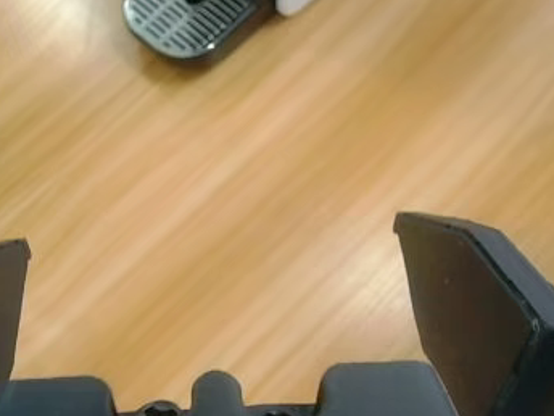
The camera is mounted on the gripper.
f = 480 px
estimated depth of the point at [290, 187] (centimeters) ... 33.8
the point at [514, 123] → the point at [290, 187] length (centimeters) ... 16.4
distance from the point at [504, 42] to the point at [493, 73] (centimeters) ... 2.9
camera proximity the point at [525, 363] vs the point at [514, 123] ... point at [525, 363]
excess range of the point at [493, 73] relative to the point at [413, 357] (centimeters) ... 8.5
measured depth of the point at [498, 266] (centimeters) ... 9.1
